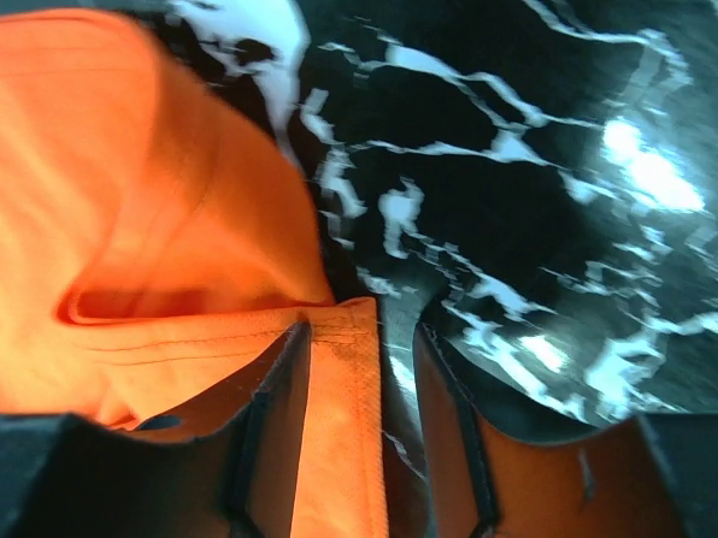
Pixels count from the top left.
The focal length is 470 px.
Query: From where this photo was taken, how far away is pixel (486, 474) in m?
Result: 0.063m
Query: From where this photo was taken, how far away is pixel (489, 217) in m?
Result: 0.127m
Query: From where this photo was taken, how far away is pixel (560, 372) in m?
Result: 0.141m
